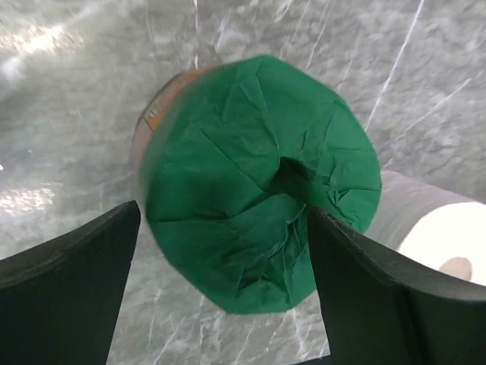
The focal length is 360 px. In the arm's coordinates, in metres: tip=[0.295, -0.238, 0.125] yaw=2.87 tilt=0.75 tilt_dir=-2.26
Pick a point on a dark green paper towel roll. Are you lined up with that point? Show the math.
Dark green paper towel roll: pixel (255, 186)
Spot straight below the gripper: (221, 212)
Error right in the picture ≈ 0.014 m
Error up in the picture ≈ 0.010 m
Picture right, in the arm's axes = (cos(yaw), sin(yaw)) = (cos(2.87), sin(2.87)) = (-0.963, 0.268)
Picture up, in the arm's axes = (-sin(yaw), cos(yaw)) = (-0.268, -0.963)
Move = error right × picture right + error up × picture up = 0.014 × (-0.963, 0.268) + 0.010 × (-0.268, -0.963) = (-0.016, -0.006) m
Target = tip + move = (0.295, -0.238) + (-0.016, -0.006) = (0.279, -0.244) m
Length of the move = √((-0.016)² + (-0.006)²) = 0.017 m
Lined up (within 0.02 m)? 0.017 < 0.02, so yes
